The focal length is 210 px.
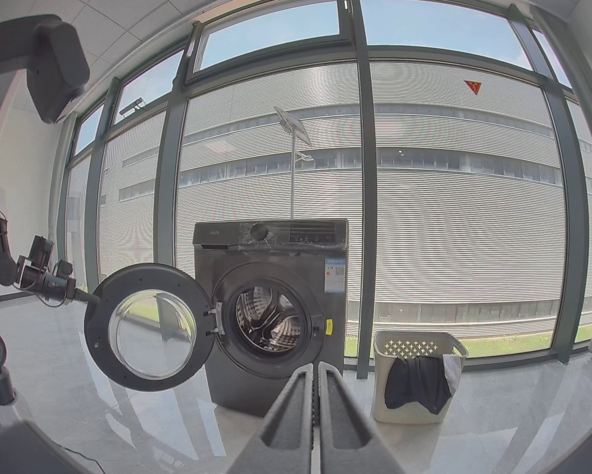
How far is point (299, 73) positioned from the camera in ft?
4.282

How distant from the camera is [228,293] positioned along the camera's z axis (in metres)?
0.759

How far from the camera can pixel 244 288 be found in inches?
29.27

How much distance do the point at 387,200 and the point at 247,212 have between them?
0.868 metres

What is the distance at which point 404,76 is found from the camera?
108.9 centimetres

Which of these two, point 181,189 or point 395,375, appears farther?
point 181,189

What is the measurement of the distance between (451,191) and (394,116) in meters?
0.558

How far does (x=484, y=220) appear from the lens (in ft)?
3.093

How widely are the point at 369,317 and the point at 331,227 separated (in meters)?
0.611

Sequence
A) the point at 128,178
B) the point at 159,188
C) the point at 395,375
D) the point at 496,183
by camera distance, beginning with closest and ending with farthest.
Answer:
the point at 395,375, the point at 496,183, the point at 159,188, the point at 128,178

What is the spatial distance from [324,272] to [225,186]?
1.085m

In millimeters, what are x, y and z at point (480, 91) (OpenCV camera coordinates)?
(1181, -1004, 934)

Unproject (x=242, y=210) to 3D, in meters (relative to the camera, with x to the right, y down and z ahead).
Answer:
(-0.354, -0.178, 1.396)

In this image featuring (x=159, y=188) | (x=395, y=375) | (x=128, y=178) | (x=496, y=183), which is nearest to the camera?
(x=395, y=375)

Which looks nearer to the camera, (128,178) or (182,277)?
(182,277)

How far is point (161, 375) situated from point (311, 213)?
1.069 m

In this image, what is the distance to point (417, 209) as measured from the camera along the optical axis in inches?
41.92

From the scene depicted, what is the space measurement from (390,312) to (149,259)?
188.5 centimetres

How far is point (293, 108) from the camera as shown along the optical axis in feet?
4.284

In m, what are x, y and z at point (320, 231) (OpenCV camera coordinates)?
(0.079, -0.019, 0.671)

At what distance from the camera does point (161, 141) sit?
4.818 ft

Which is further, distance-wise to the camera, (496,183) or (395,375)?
(496,183)

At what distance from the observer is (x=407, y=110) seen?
1080 mm
